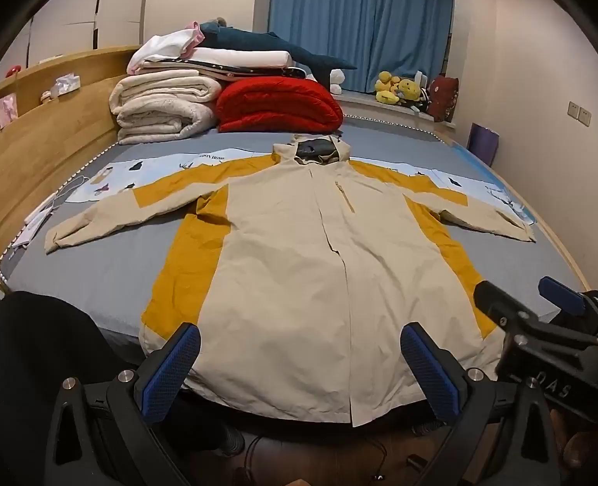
Q1. From this vantage point, how far off is pixel column 229, row 272?
A) 14 in B) 28 in C) 20 in
A1. A

Q2. From this vantage point, how far off is pixel column 137, row 141?
A) 173 in B) 37 in C) 80 in
A2. B

Q3. Is it pixel column 437, row 187 or pixel column 381, row 343 that's farther from the camera?
A) pixel column 437, row 187 B) pixel column 381, row 343
A3. A

Q4. Which has the larger depth value, pixel column 339, row 317 or pixel column 451, row 170?
A) pixel column 339, row 317 B) pixel column 451, row 170
A4. B

Q5. Estimate the true distance between pixel column 437, row 187 and pixel column 339, row 317.
A) 39 in B) 25 in
A5. B

Q6. does the camera sit more than 29 in from pixel column 338, row 289
A) No B) Yes
A6. A

